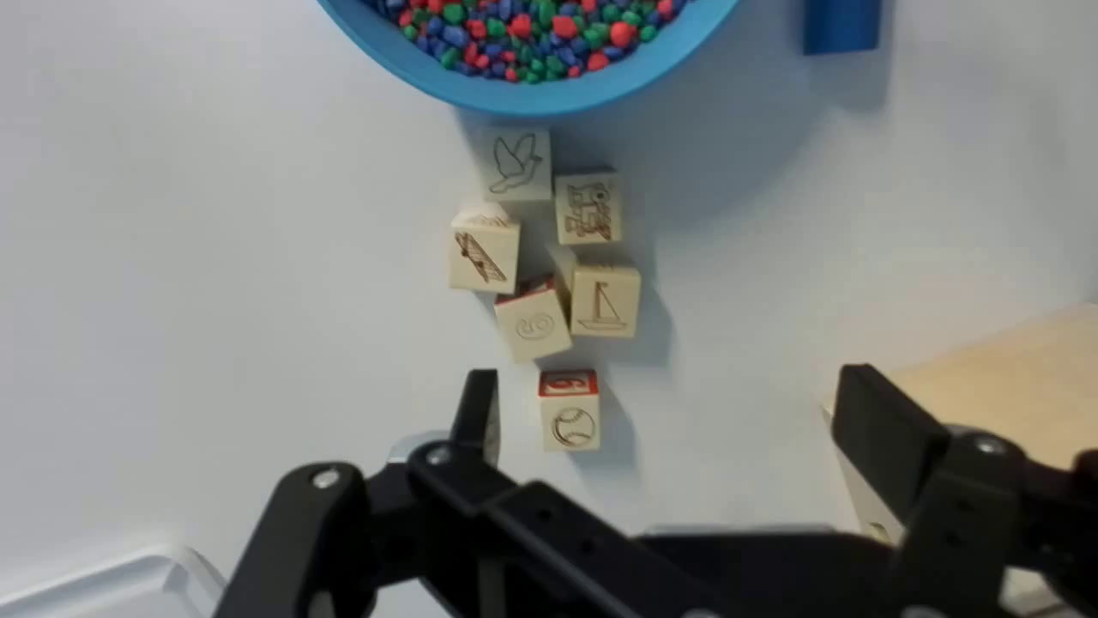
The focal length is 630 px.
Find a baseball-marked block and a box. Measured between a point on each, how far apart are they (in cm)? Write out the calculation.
Baseball-marked block: at (572, 425), depth ≈ 30.9 cm
Box: at (1020, 377), depth ≈ 32.2 cm
Difference in the image plane ≈ 23.0 cm
Depth difference = 32.2 - 30.9 = 1.3 cm
Straight-line distance = sqrt(difference in the image plane^2 + depth difference^2) = sqrt(23.0^2 + 1.3^2) = 23.0 cm
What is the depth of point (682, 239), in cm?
30.8
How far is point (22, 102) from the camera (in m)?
0.289
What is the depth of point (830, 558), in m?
0.090
